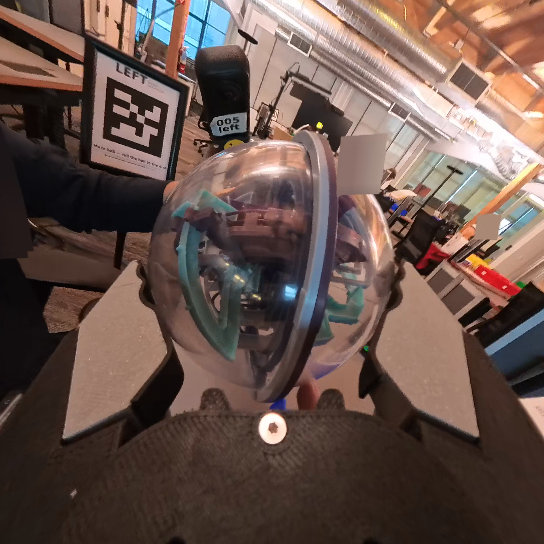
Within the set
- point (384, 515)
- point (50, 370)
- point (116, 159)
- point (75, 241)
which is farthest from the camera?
point (75, 241)

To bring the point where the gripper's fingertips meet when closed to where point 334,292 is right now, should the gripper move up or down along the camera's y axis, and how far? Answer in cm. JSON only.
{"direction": "down", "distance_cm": 2.3}

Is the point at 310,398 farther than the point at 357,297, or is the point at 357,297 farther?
the point at 310,398

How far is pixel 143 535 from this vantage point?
0.037 meters

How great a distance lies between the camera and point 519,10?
3.032 m

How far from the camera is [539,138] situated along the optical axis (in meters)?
4.157

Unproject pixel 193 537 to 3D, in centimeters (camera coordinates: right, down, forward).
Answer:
(-1.3, 4.3, 3.7)

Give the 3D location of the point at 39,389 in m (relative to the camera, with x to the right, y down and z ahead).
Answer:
(-0.062, 0.031, 0.061)

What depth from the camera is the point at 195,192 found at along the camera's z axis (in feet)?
0.380

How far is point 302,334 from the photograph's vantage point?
86 millimetres

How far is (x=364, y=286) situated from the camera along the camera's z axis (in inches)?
4.26

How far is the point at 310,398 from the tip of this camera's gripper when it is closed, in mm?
112

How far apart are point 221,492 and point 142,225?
38.9 cm

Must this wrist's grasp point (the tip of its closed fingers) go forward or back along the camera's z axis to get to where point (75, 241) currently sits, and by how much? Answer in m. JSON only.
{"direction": "forward", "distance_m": 1.307}

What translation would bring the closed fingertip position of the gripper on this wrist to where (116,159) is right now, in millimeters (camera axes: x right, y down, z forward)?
(-466, -324, 532)

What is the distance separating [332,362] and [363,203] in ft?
0.268

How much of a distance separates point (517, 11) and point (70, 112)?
5850 mm

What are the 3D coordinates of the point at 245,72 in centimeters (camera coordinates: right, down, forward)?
(-2.3, -17.0, 19.4)

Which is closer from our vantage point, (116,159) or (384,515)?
(384,515)

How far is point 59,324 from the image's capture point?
42.05 inches

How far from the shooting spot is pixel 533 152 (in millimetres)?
4306

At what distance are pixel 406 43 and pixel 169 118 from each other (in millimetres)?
4694

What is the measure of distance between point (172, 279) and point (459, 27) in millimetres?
6117

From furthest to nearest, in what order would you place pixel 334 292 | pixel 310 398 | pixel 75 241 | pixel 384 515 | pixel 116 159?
pixel 75 241, pixel 116 159, pixel 310 398, pixel 334 292, pixel 384 515

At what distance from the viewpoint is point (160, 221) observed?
0.405 ft

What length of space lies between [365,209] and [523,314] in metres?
0.714

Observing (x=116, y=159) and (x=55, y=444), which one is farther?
(x=116, y=159)
